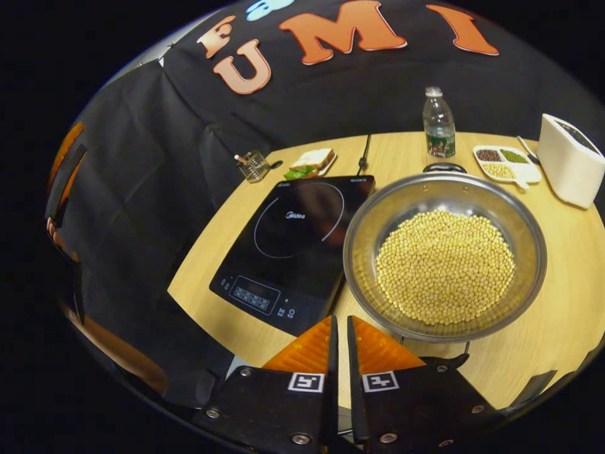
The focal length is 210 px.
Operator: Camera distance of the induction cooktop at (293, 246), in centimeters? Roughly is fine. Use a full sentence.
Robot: Relative to the camera, the induction cooktop at (293, 246) sits at a depth of 32 centimeters.
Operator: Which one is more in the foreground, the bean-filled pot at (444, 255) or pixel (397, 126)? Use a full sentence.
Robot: From the camera's viewpoint, the closer of the bean-filled pot at (444, 255) and pixel (397, 126) is the bean-filled pot at (444, 255).
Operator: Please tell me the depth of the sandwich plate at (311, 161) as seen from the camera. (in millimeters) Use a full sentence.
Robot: Seen from the camera, the sandwich plate at (311, 161) lies at a depth of 568 millimeters.
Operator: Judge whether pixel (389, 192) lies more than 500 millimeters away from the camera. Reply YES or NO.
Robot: NO
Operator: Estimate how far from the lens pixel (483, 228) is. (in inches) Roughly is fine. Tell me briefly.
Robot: The distance from the camera to pixel (483, 228) is 8 inches.
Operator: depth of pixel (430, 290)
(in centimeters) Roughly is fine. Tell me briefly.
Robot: Measured from the camera, pixel (430, 290) is 19 centimeters away.
